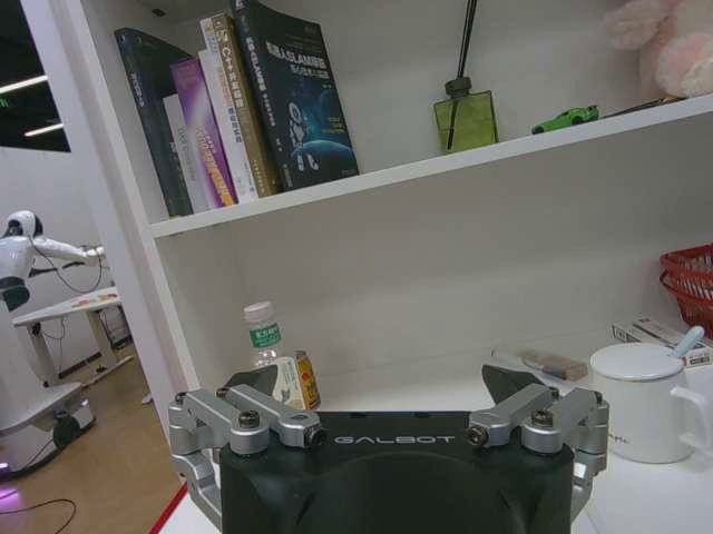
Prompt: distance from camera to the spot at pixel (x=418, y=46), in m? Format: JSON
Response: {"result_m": 0.691}

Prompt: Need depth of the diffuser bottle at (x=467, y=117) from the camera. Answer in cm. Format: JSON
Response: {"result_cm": 67.3}

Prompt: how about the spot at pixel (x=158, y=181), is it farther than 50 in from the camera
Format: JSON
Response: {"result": false}

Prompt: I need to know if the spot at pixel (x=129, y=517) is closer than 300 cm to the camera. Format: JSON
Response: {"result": true}

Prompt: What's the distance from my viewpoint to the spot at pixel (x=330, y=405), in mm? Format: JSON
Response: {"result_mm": 702}

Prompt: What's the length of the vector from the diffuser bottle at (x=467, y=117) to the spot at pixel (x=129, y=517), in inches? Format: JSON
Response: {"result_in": 77.9}

